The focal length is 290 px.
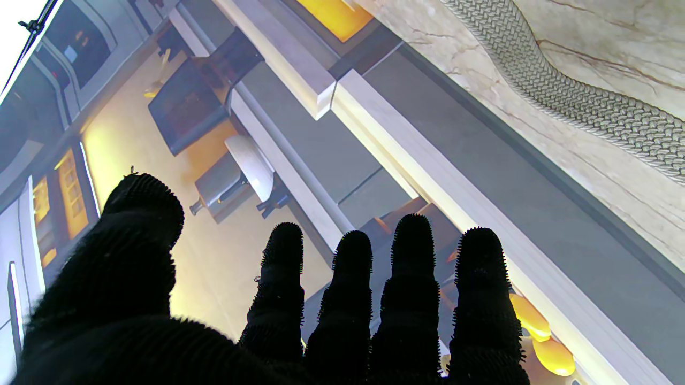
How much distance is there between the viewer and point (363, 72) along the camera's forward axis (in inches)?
18.31

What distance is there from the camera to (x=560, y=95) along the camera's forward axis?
225mm

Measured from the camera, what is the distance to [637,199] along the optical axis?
269 mm

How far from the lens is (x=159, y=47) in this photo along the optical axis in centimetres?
64.4

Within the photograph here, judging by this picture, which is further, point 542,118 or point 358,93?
point 358,93

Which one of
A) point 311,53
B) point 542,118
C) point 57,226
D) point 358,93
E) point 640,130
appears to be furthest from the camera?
point 57,226

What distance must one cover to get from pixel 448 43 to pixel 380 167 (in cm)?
17.1

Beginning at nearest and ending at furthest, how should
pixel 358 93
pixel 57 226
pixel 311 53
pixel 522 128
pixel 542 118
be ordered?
1. pixel 542 118
2. pixel 522 128
3. pixel 358 93
4. pixel 311 53
5. pixel 57 226

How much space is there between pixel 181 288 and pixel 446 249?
41.6cm

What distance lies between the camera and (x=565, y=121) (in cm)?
21.4

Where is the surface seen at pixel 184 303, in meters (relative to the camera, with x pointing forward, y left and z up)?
(0.470, 0.241, -0.163)

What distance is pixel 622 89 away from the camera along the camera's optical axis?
0.632 feet

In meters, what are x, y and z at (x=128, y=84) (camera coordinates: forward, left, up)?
(0.653, 0.464, 0.266)

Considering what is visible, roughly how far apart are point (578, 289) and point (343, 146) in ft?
1.104

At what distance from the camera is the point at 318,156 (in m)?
0.454

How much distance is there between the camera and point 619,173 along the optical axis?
0.862 feet

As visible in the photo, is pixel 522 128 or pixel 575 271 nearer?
pixel 575 271

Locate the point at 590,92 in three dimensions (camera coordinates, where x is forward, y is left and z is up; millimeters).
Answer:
(210, -186, 80)

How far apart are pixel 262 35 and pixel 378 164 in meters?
0.352

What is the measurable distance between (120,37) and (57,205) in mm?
427

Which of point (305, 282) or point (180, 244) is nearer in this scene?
point (305, 282)

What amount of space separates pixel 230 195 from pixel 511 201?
0.413 metres

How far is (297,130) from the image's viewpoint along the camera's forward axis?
47.8cm
